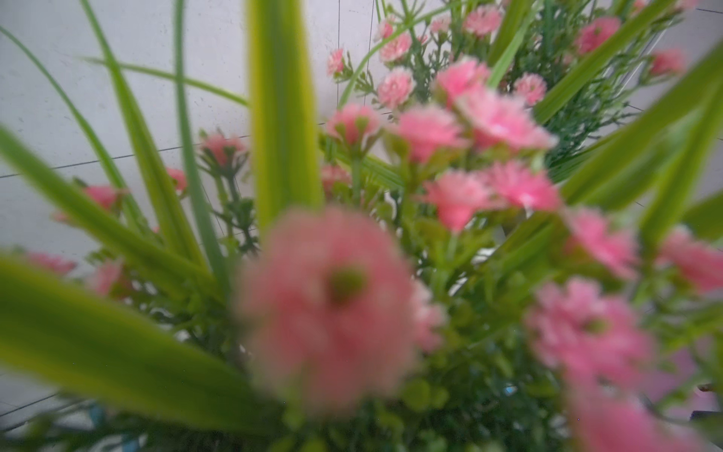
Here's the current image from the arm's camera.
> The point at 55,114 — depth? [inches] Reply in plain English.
Along the camera's viewing axis, the point at 55,114 is 9.0 in out.
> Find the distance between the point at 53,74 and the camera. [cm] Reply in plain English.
The point at 53,74 sits 20.9 cm from the camera.
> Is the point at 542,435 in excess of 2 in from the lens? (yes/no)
Yes.
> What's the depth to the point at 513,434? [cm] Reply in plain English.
In this image, the depth of the point at 513,434 is roughly 6.6 cm.
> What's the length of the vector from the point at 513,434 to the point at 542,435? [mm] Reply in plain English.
The point at 542,435 lies at a distance from the point at 513,434 of about 6 mm.
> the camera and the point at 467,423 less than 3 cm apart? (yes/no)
No.
